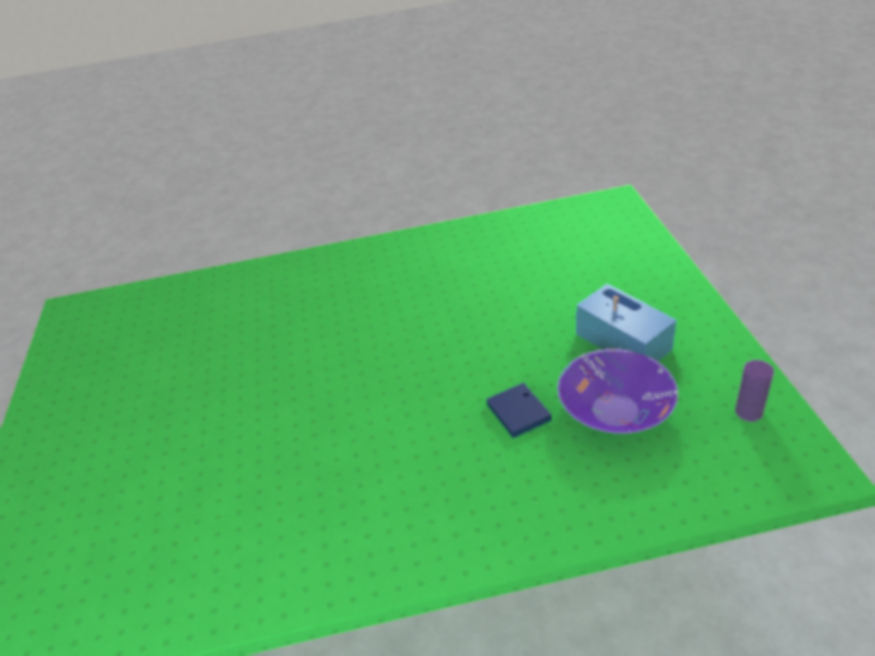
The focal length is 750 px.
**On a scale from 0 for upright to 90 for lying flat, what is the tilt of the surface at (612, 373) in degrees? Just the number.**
50

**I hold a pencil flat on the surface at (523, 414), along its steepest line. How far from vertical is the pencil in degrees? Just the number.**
89

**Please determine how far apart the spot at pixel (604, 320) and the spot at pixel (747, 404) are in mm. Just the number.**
242

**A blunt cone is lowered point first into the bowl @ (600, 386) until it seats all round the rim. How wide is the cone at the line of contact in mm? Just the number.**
161

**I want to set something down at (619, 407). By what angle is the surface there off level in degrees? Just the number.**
0

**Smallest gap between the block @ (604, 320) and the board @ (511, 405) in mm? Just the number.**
149

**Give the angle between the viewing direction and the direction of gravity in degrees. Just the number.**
50

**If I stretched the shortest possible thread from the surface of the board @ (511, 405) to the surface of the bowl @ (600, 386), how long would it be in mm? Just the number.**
29

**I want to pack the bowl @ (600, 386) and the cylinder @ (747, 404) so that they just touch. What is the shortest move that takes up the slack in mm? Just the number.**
83

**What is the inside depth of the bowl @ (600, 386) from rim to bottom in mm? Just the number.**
43

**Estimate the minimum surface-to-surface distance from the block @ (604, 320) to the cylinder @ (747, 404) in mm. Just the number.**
137

